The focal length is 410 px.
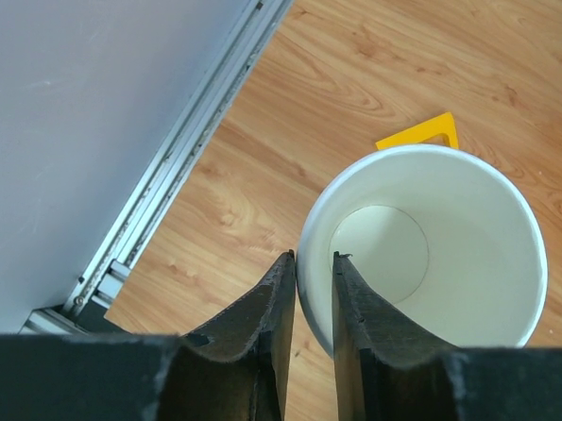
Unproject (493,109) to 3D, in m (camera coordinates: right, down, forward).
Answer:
(0.255, -0.122, 0.468)

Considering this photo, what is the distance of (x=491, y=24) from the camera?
0.479m

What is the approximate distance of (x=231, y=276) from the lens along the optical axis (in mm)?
473

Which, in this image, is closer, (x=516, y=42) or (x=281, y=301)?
(x=281, y=301)

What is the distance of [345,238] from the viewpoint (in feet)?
0.800

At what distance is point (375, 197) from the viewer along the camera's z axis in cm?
21.7

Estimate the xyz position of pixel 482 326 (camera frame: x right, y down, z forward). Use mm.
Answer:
(82, 47, 160)

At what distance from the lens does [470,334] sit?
16.3cm

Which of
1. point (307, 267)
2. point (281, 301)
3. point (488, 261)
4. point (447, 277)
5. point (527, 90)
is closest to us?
point (281, 301)

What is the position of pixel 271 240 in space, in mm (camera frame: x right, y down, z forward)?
(-10, 34, 474)

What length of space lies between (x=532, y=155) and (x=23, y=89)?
1.660 ft

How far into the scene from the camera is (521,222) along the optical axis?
142mm

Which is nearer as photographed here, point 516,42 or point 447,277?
point 447,277

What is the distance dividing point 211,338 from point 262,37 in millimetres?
504

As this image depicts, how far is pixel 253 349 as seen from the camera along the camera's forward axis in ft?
0.227

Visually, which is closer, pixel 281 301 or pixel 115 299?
pixel 281 301

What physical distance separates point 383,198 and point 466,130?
12.28 inches

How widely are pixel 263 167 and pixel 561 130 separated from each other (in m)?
0.358

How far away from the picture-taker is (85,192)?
0.447 meters

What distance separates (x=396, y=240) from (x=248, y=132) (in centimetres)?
29.4

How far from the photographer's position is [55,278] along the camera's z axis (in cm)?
48.7

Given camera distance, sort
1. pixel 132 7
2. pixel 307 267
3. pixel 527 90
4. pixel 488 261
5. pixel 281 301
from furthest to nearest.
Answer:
pixel 527 90
pixel 132 7
pixel 488 261
pixel 307 267
pixel 281 301

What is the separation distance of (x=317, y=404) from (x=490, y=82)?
0.428 metres
